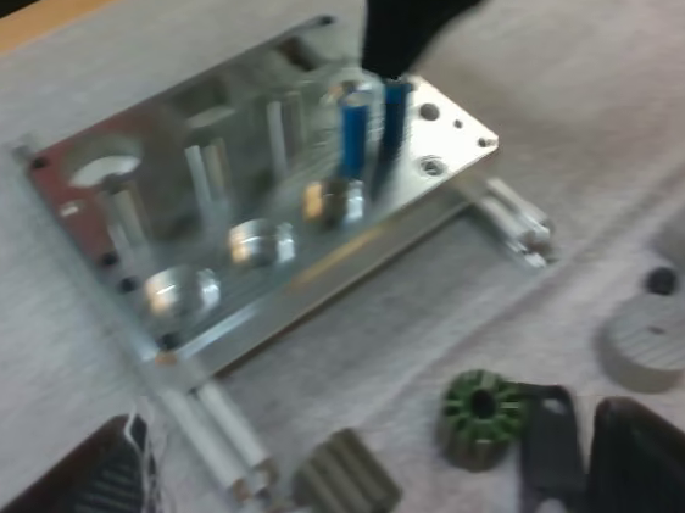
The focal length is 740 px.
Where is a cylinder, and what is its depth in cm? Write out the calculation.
Pixel: (354, 105)
Edge pixels: (355, 91), (355, 177)
Size in pixels = 177 - 91 = 86 px
Physical size: about 5.1 cm
Depth = focal length * physical size / size in pixels = 740 * 5.1 / 86 = 43.9 cm
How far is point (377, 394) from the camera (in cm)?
40.7
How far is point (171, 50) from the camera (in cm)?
60.0
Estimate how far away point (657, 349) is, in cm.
39.1
